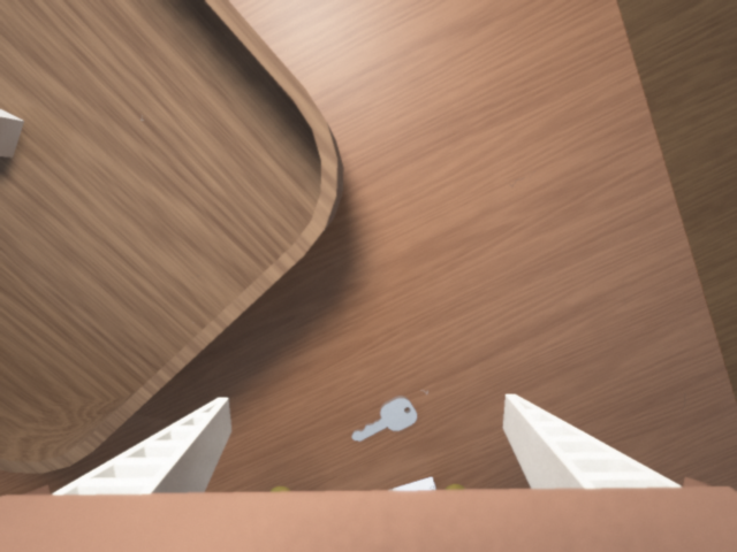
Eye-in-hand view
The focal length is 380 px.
Q: Less than 30 centimeters from the camera: is that where the key at pixel column 389, row 418 is? Reply YES or NO.
A: YES
Q: Estimate, in the real 3D scene, the distance from the key at pixel column 389, row 418 to point column 248, row 455. In centimeters, please.
A: 9.0 centimeters
Q: quick q: point column 309, row 209 under 32 centimeters from the cam? Reply YES or NO.
A: YES
Q: Does point column 542, row 96 sit beyond the 40 centimeters mark from the camera? Reply YES or NO.
A: NO
Q: Verify: point column 256, row 408 has smaller depth from the camera than point column 682, row 136. Reply YES or NO.
A: YES
Q: Please identify which of point column 248, row 455 and point column 48, row 427 is nearest the camera.
A: Point column 48, row 427
Q: What's the camera depth reading for point column 113, row 423? In centimeters, please.
A: 16.7 centimeters
Q: Measure the straight-line distance from point column 309, row 209 to point column 542, row 96. In centimeters, please.
A: 13.1 centimeters
